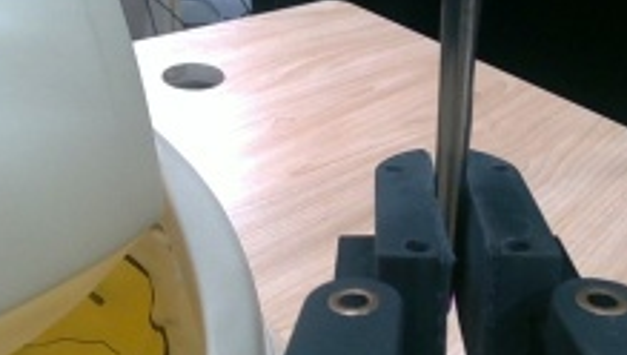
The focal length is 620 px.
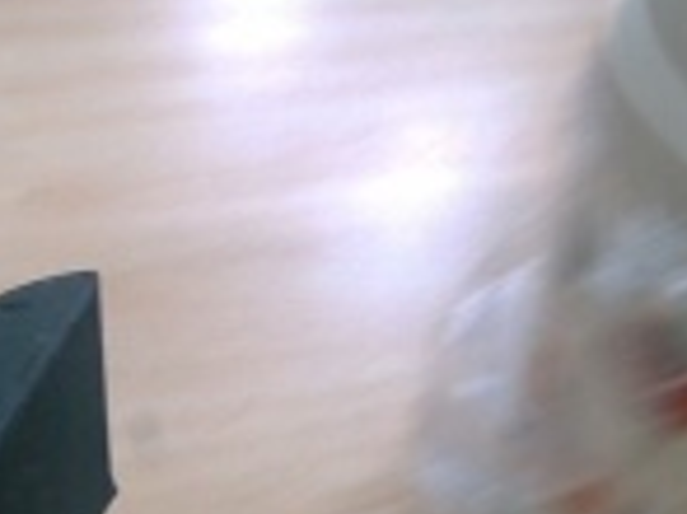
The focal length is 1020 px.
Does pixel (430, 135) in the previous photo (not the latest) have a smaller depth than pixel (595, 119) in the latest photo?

nope

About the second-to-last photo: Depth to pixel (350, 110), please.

around 494 millimetres

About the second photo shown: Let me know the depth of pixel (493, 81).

around 461 millimetres

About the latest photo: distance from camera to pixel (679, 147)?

around 153 millimetres

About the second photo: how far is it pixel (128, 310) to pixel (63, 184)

around 70 millimetres

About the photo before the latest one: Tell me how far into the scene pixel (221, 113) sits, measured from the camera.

around 471 millimetres

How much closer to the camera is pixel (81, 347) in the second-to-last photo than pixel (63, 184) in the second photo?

152 millimetres

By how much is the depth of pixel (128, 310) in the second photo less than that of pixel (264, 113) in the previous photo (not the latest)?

175 millimetres

